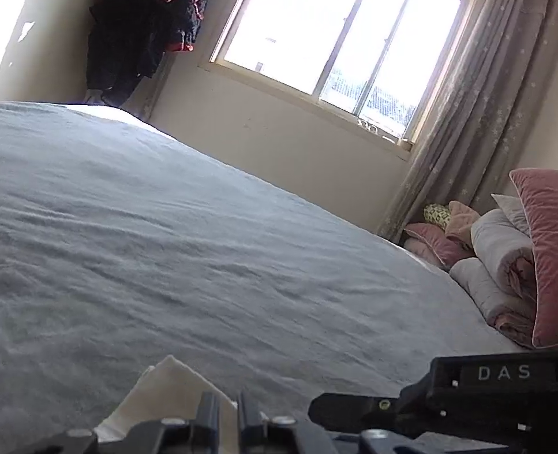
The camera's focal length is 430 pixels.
Determine the additional camera distance of point <389, 115> over the bed located at <117, 249>.
(A) 2.39 m
(B) 3.37 m
(C) 4.75 m
-> A
Determine the additional camera distance of point <347, 74> over point <8, 250>.
(A) 2.44 m
(B) 4.25 m
-> A
Determine the additional camera distance of point <485, 38> over point <214, 254>.
(A) 0.69 m
(B) 1.12 m
(C) 1.83 m
(D) 3.00 m
-> C
Give the 3D distance separating point <485, 38> and the bed located at <117, 249>.
(A) 5.67 m
(B) 2.78 m
-> B
Compute the depth of point <429, 30> in camera coordinates.
(A) 1.61 m
(B) 2.68 m
-> B
Depth to point <516, 91>, please.
(A) 0.77 m
(B) 1.38 m
(C) 0.43 m
(D) 2.47 m
-> D
